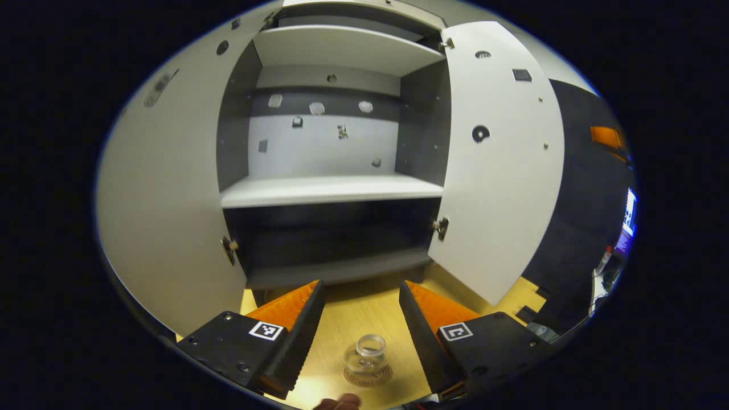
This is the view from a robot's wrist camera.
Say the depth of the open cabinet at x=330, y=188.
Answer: 0.330 m.
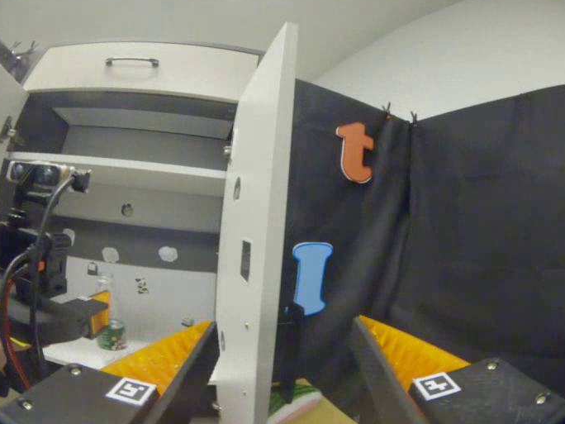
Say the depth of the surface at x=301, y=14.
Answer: 1.496 m.
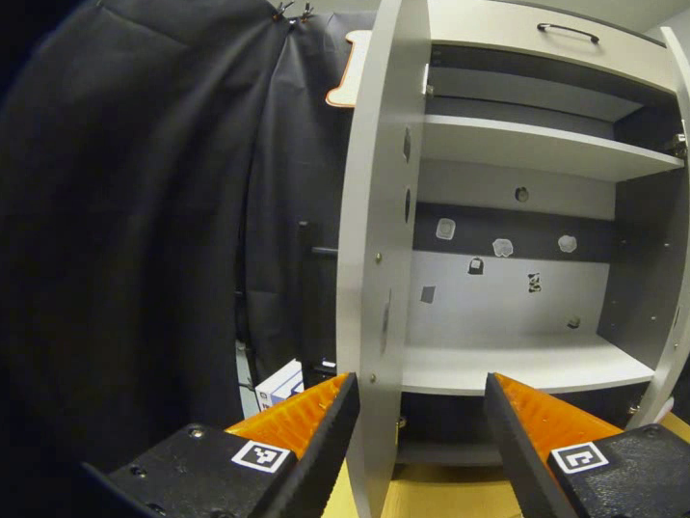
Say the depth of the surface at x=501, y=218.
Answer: 0.603 m.
